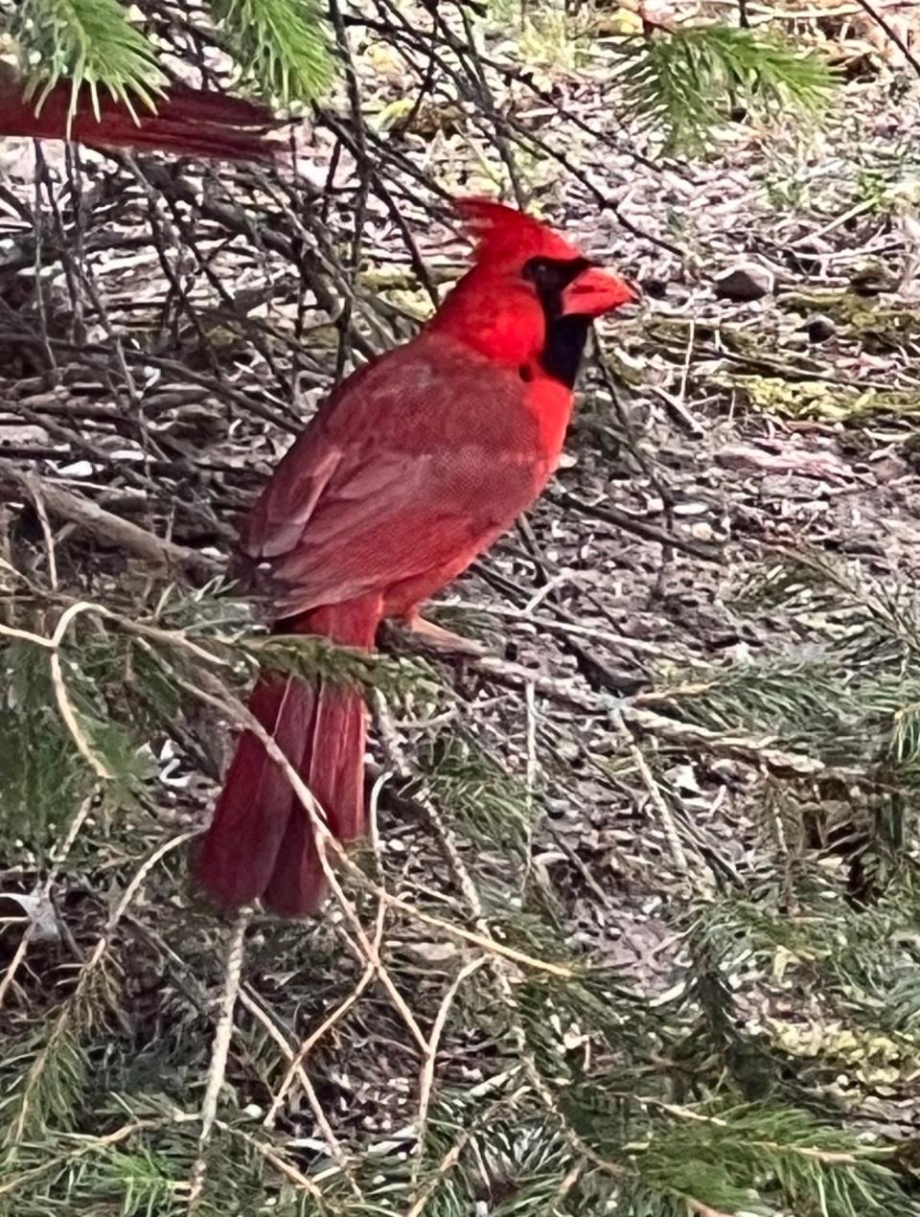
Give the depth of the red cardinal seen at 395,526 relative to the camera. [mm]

approx. 699mm

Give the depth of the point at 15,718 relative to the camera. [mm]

approx. 529mm

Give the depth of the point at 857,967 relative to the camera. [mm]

approx. 585mm

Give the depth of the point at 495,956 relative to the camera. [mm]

approx. 564mm

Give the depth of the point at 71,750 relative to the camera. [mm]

approx. 519mm

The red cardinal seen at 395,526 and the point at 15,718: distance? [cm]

approx. 18.9cm

